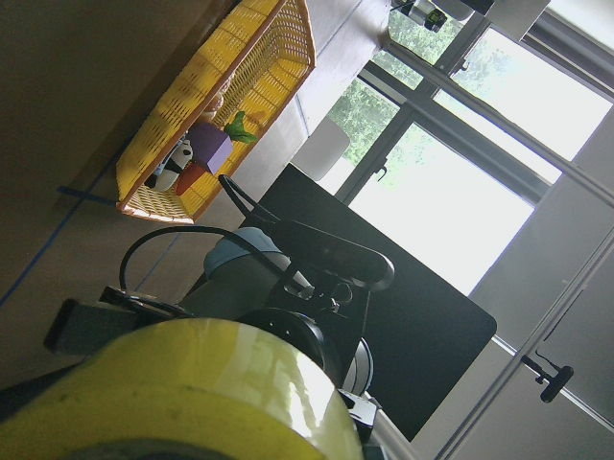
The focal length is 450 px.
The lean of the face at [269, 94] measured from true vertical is 28°.
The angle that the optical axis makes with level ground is 7°.
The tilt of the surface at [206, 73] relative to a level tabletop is 70°.
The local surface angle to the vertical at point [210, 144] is 35°.
